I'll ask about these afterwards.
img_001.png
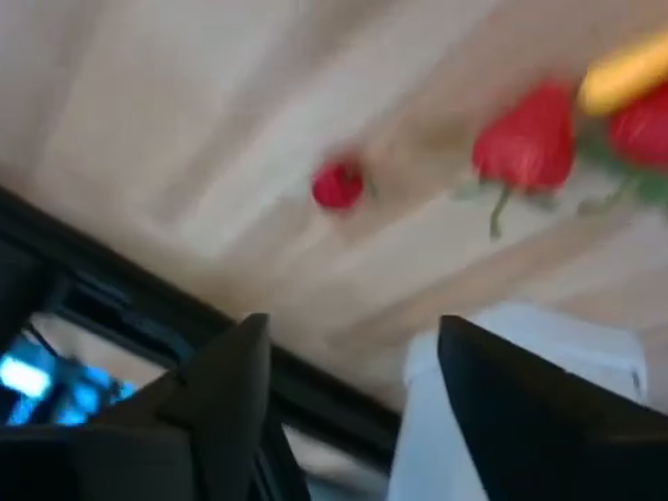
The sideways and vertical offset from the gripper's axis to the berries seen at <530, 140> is 5.9 centimetres to the right and 4.1 centimetres up.
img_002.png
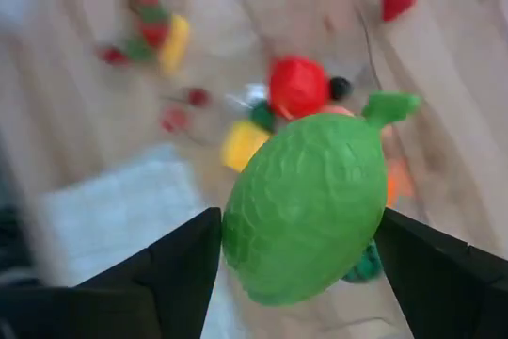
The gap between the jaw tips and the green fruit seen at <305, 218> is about 2.5 centimetres.
